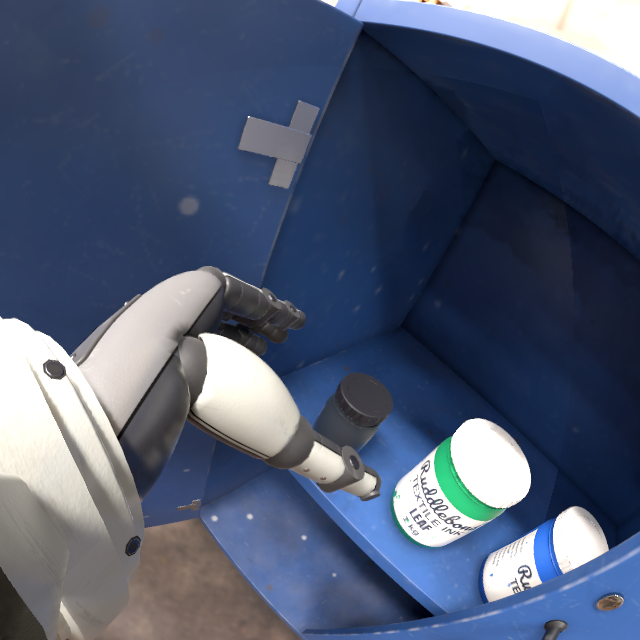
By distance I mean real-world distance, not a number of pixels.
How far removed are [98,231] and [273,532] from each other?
0.70m

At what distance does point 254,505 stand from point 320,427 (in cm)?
46.7

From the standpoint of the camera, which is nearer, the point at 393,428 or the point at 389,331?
the point at 393,428

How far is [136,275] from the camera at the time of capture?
0.20 m

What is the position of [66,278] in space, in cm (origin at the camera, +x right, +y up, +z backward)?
(-16.8, 2.7, -16.7)

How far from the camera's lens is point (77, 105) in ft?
0.36

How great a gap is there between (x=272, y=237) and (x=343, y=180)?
0.09 meters

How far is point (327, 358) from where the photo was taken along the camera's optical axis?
50.7 cm

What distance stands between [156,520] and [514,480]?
0.62m

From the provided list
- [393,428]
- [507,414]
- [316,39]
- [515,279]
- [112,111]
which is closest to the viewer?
[112,111]

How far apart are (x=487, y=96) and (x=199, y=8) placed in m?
0.21

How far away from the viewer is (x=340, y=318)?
0.45m

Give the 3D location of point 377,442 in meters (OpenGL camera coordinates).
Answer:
(0.076, -0.162, -0.404)

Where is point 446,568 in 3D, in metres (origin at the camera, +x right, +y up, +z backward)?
(0.145, -0.285, -0.275)

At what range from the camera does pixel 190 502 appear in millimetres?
496

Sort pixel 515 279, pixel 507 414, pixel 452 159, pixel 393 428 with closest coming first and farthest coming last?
pixel 452 159
pixel 393 428
pixel 515 279
pixel 507 414

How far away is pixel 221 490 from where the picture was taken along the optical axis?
0.61 meters

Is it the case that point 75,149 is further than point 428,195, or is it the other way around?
point 428,195

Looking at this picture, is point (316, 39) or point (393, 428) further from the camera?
point (393, 428)

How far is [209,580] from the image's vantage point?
1.689 feet

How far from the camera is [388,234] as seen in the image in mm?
389

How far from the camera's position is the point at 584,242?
403 mm

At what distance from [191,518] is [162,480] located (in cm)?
25.2
